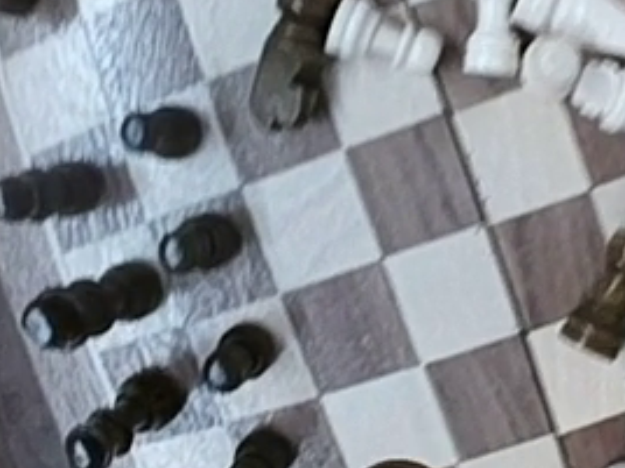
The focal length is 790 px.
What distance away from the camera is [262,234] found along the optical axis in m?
0.214

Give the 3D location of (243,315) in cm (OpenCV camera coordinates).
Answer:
(-1.9, 2.2, 21.8)

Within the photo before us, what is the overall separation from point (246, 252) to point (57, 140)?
6.5cm

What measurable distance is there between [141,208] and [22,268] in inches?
1.77

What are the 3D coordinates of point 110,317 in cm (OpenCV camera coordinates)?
(-5.0, 2.1, 19.2)

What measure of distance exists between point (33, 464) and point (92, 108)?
13.3cm

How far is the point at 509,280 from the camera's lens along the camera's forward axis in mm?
203

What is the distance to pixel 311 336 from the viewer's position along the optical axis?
215mm

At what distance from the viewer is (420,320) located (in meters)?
0.208

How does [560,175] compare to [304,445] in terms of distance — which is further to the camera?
[304,445]

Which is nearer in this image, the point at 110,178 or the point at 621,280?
the point at 621,280

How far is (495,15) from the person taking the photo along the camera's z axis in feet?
0.607

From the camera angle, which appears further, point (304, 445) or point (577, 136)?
point (304, 445)

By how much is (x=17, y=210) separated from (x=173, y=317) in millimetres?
56

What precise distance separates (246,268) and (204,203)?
2.1cm

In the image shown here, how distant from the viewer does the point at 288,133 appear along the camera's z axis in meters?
0.209

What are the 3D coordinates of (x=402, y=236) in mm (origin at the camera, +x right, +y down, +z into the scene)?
(23, 1, 207)

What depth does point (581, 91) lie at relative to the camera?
0.597 feet

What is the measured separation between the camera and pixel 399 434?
213 millimetres

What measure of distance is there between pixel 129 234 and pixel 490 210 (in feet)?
0.329

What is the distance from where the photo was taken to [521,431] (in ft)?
0.678
